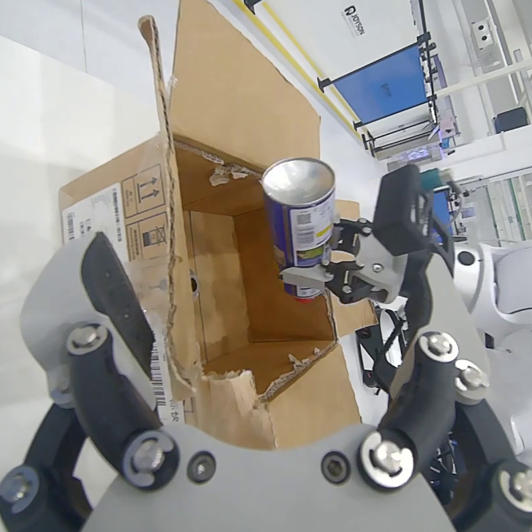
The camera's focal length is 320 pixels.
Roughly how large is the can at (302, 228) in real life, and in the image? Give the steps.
Real span ≈ 10.6 cm
Edge pixels: (296, 157), (306, 267)
Span in the image = √((306 - 296)² + (267 - 157)²) = 110 px
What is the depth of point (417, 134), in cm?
477.9
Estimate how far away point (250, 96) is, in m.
0.326
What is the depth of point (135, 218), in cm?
25.8
